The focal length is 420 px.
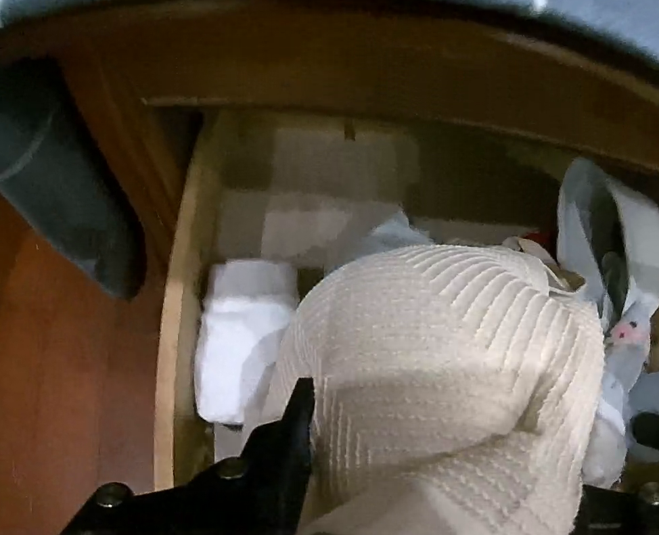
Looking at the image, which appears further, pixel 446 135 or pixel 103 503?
pixel 446 135

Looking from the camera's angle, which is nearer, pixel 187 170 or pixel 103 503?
pixel 103 503

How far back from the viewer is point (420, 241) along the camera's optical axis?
0.848ft

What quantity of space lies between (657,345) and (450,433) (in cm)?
31.3

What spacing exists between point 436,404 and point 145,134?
7.11 inches

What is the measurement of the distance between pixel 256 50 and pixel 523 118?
0.108 metres

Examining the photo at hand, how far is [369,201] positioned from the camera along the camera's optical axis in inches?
12.32

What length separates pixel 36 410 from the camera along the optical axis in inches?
17.04

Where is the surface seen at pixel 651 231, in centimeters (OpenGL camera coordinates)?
(19.6, 2.3, -20.0)

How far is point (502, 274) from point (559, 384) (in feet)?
0.126

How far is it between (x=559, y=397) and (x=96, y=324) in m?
0.545

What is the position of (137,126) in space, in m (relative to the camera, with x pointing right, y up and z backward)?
(-0.092, 0.066, -0.175)

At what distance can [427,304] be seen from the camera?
10.6cm

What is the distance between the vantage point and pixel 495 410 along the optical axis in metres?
0.082

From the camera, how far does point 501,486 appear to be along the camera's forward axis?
0.206ft

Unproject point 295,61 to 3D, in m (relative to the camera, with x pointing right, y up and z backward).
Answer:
(-0.013, 0.070, -0.131)

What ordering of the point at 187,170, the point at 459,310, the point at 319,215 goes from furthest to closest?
the point at 319,215 → the point at 187,170 → the point at 459,310

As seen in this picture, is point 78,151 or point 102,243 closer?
point 78,151

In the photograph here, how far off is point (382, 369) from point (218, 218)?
222mm

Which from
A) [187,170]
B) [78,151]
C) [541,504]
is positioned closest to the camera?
[541,504]

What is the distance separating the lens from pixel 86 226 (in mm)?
229

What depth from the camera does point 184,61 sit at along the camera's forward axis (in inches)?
5.10

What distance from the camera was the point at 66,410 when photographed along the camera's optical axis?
43.9cm
